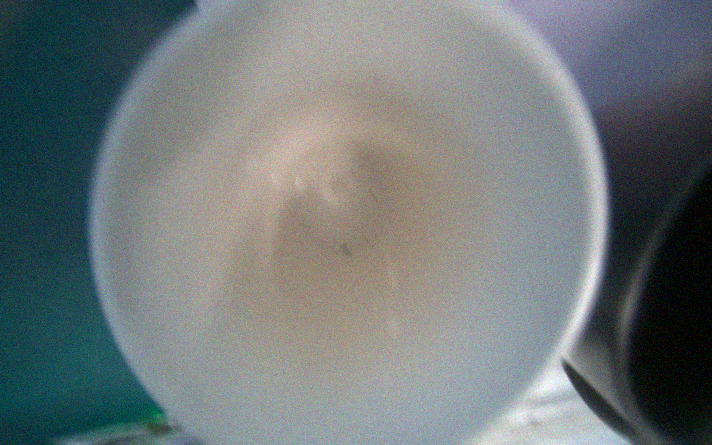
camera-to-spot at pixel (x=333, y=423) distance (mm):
64
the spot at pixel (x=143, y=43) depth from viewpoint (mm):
116
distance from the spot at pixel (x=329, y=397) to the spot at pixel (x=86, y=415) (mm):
220
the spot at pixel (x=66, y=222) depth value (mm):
137
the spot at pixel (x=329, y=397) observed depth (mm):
67
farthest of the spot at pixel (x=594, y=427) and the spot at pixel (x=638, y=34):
spot at pixel (x=594, y=427)
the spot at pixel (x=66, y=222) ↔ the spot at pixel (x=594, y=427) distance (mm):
384
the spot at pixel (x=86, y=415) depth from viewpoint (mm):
172
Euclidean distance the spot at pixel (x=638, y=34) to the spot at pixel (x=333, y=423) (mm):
210
